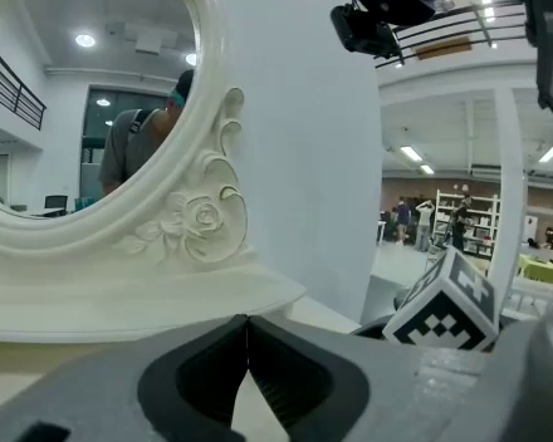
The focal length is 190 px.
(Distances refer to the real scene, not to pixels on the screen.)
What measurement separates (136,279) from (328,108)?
631mm

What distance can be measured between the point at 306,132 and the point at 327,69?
26.2cm

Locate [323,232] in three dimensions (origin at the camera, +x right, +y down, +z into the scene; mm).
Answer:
(137, 34, 556)

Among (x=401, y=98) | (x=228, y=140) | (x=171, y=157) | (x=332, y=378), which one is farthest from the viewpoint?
(x=401, y=98)

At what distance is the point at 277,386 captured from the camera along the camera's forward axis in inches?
2.98

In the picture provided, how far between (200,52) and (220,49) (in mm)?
37

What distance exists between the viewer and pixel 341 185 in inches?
23.25

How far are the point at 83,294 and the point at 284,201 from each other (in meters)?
0.42

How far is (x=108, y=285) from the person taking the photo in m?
0.21

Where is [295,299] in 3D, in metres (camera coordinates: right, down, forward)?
(0.031, 0.117, 0.275)

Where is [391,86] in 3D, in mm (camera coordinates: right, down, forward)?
(1805, -2033, 2404)

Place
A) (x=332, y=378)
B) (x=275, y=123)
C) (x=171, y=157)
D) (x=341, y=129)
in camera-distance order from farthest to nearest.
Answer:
(x=341, y=129)
(x=275, y=123)
(x=171, y=157)
(x=332, y=378)

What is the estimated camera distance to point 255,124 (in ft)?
1.23

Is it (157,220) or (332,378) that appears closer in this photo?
(332,378)

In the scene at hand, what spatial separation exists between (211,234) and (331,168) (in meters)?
0.41

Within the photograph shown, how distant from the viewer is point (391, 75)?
230.8 centimetres

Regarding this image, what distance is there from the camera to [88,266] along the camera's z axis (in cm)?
19.0

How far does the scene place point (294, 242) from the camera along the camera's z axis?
1.594ft

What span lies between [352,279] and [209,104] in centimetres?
72.7

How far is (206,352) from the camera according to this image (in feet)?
0.21

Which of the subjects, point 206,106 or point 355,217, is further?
point 355,217

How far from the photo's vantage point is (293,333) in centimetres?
8.1

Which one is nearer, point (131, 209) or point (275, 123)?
point (131, 209)
